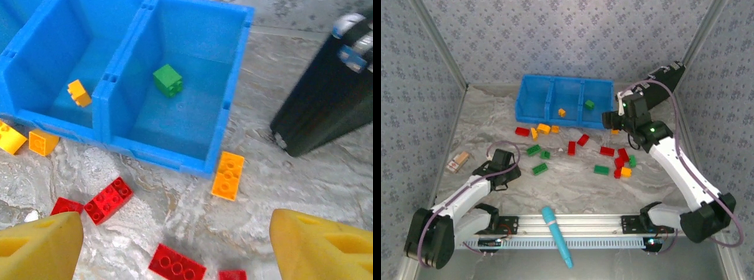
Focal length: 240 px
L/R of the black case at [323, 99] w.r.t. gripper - Right
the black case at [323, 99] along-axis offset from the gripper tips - 6.2 inches
